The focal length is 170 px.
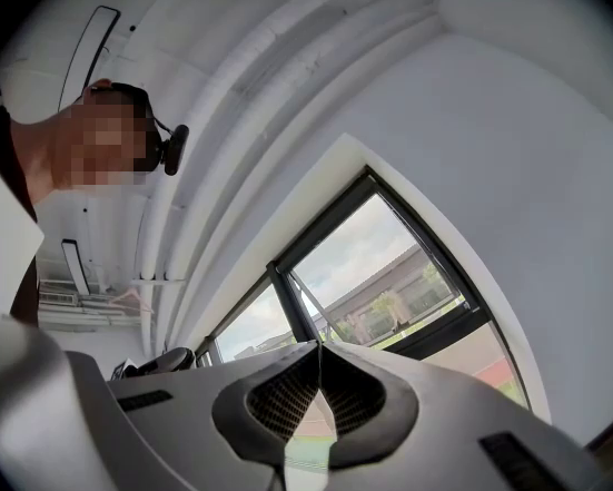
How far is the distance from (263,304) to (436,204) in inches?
54.28

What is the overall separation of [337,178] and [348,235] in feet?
1.16

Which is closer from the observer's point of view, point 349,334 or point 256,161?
point 256,161

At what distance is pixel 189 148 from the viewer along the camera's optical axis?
2.015 ft

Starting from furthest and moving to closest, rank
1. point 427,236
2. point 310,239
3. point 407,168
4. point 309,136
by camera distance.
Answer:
point 310,239 > point 309,136 > point 427,236 > point 407,168

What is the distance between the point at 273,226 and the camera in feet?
3.04

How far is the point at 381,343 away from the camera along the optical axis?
0.94m

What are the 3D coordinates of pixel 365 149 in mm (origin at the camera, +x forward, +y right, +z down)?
(626, 237, -400)

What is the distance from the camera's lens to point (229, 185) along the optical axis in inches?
35.05

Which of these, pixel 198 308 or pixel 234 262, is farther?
pixel 198 308

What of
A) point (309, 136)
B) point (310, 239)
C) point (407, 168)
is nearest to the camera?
point (407, 168)

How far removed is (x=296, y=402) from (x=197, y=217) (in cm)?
104.9

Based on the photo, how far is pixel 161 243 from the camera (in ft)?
3.04

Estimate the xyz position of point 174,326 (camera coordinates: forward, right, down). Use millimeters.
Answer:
(1734, -1738, 1010)

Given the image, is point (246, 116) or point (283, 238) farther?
point (283, 238)

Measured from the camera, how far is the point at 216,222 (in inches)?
40.93

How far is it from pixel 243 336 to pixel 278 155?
1649mm

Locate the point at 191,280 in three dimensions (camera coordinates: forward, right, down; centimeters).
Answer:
(128.6, -99.1, 28.1)

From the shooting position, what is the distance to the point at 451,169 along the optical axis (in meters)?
0.38

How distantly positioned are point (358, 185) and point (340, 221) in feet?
0.74

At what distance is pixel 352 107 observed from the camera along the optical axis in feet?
2.18

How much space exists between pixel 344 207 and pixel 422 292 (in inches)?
26.88

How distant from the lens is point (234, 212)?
1013 mm
